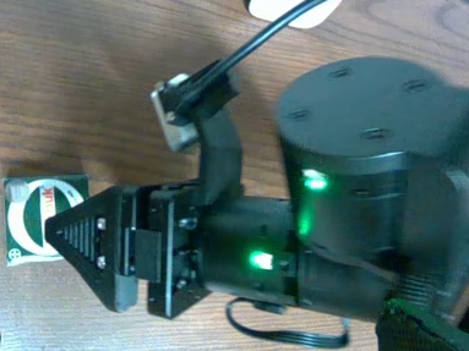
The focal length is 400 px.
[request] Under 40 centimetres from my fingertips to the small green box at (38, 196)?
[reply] yes
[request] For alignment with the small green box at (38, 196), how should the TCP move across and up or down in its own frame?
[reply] 10.7 centimetres to the left, 6.6 centimetres down
